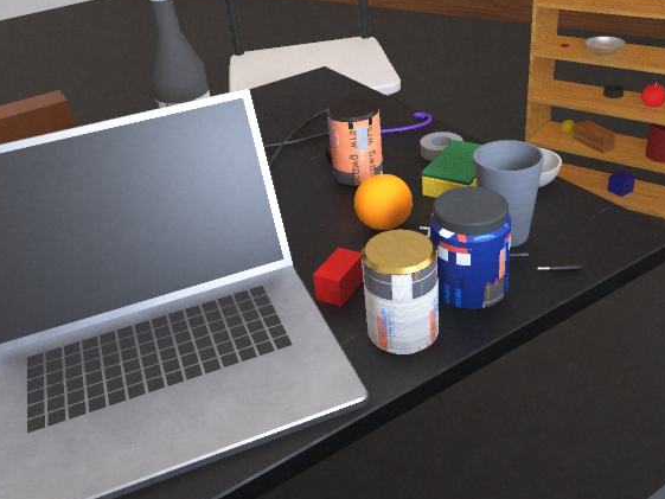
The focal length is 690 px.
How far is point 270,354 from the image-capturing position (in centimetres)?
70.8

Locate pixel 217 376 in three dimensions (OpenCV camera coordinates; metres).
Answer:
(-0.114, 0.126, 0.690)

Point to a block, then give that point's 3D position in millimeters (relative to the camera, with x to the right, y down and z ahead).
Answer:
[338, 276], at (7, 30, 766)

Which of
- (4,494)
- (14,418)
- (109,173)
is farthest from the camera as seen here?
(109,173)

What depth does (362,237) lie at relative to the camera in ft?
2.916

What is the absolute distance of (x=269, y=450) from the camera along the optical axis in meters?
0.625

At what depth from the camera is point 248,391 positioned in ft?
2.196

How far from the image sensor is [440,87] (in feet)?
9.296

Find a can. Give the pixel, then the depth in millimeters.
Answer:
(401, 290), 654 millimeters

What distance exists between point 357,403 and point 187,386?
169mm

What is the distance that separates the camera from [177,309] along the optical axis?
2.569 feet

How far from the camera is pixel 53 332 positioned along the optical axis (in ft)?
2.508

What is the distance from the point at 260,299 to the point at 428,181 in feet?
1.002

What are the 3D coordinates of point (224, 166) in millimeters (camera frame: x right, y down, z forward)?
(-125, -97, 793)

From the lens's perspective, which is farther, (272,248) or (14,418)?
(272,248)

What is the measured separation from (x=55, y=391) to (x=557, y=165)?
0.688 m

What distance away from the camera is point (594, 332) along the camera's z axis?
61.81 inches

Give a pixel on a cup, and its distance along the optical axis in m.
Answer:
(511,181), 0.778 m

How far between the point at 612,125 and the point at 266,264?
1.959 meters

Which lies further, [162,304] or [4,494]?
[162,304]
